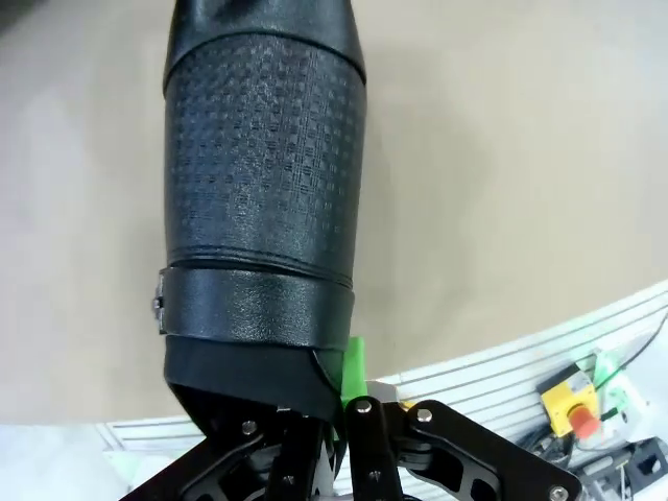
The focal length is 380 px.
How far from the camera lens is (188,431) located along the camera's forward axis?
0.500 m

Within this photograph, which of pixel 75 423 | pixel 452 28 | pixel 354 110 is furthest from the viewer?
pixel 75 423

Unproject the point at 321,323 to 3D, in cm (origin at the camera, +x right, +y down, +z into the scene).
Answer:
(-0.4, 1.9, 10.9)

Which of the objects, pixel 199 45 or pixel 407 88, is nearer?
pixel 199 45

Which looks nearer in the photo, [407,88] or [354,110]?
[354,110]

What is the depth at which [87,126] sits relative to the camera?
8.36 inches

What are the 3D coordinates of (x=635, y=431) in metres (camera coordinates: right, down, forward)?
(0.489, 0.285, 0.429)

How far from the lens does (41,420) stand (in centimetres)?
32.3

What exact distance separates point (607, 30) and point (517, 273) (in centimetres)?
20.3

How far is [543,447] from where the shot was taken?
50.5 centimetres

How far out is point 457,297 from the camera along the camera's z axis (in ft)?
0.882

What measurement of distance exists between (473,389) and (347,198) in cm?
45.5

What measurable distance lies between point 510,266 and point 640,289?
0.159 metres

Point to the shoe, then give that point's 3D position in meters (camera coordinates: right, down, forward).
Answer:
[263,177], at (-0.020, -0.022, 0.102)

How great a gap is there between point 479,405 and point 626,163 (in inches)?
15.39

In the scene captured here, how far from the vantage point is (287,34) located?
10.0 centimetres

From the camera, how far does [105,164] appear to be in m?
0.224

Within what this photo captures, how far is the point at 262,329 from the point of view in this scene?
3.94 inches
